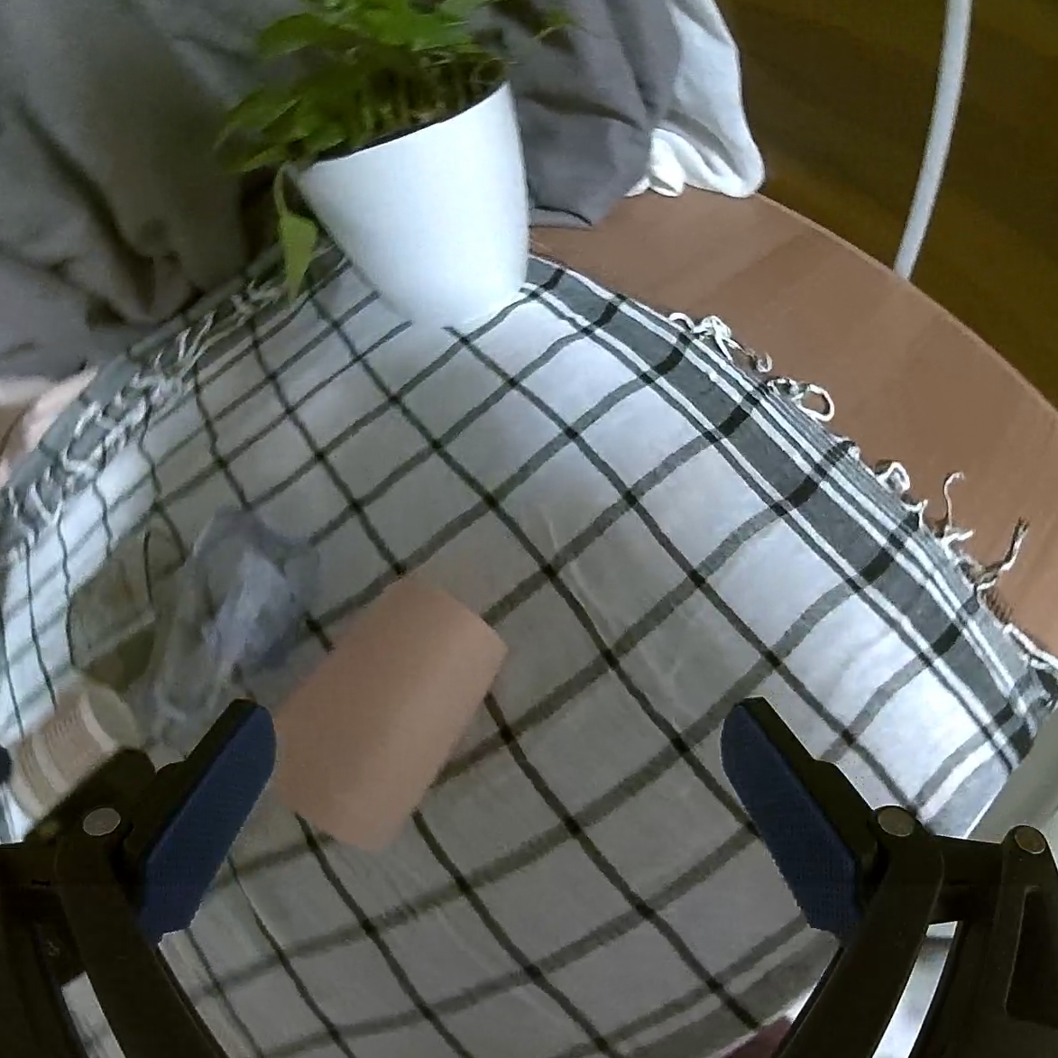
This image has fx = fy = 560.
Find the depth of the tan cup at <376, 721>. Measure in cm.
20.4cm
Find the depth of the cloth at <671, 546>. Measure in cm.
27.0cm
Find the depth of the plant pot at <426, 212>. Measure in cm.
27.3cm
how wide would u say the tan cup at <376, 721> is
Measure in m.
0.064m
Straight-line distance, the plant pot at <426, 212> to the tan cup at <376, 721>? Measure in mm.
266mm
